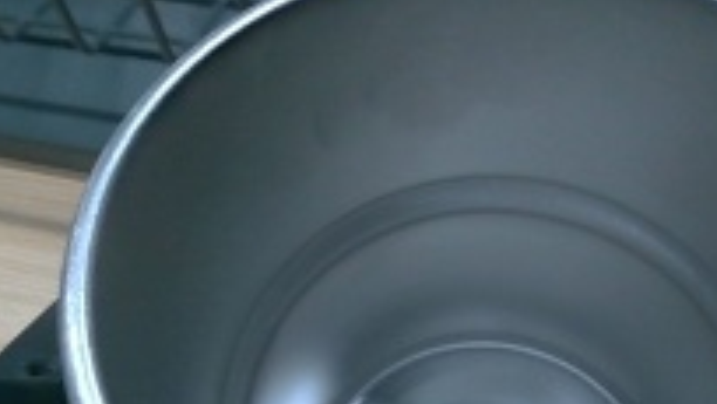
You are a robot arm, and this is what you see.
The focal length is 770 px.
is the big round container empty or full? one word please empty
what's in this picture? a close-up look down into an empty grey metal container with a shiny rim, with a bit of light wood surface and some wire mesh or rack behind it.
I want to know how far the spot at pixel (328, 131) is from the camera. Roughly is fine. around 8 cm
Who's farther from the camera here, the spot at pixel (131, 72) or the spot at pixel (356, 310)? the spot at pixel (131, 72)
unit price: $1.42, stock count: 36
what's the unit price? it's $1.42
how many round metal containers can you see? there is just one.
